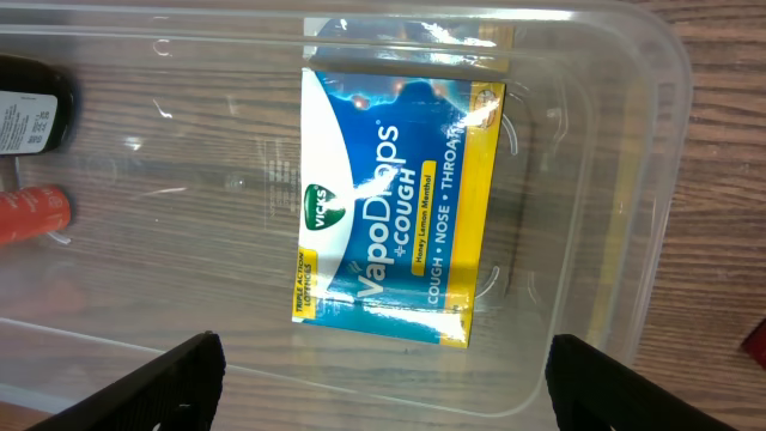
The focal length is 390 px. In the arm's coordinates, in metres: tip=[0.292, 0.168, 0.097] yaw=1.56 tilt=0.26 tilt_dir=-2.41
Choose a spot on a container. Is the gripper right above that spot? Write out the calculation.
Container: at (169, 267)
Going straight down, the gripper lands at: (409, 259)
Gap right in the picture ≈ -0.149 m
Gap up in the picture ≈ -0.031 m
Picture right, in the arm's axes = (cos(yaw), sin(yaw)) = (cos(1.56), sin(1.56)) = (0.011, 1.000)
Picture up, in the arm's axes = (-sin(yaw), cos(yaw)) = (-1.000, 0.011)
Move = gap right × picture right + gap up × picture up = -0.149 × (0.011, 1.000) + (-0.031) × (-1.000, 0.011) = (0.029, -0.149) m
New position = tip + move = (0.292, 0.168) + (0.029, -0.149) = (0.321, 0.019) m
Distance to move = √(0.029² + (-0.149)²) = 0.152 m
Lined up (within 0.02 m)? 0.152 ≥ 0.02, so no
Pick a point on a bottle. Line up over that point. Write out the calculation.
Bottle: at (36, 89)
Going straight down, the gripper lands at: (409, 259)
Gap right in the picture ≈ -0.193 m
Gap up in the picture ≈ 0.070 m
Picture right, in the arm's axes = (cos(yaw), sin(yaw)) = (cos(1.56), sin(1.56)) = (0.011, 1.000)
Picture up, in the arm's axes = (-sin(yaw), cos(yaw)) = (-1.000, 0.011)
Move = gap right × picture right + gap up × picture up = -0.193 × (0.011, 1.000) + 0.070 × (-1.000, 0.011) = (-0.072, -0.192) m
New position = tip + move = (0.292, 0.168) + (-0.072, -0.192) = (0.220, -0.024) m
Distance to move = √((-0.072)² + (-0.192)²) = 0.205 m
Lined up before the move (within 0.02 m)? 0.205 ≥ 0.02, so no
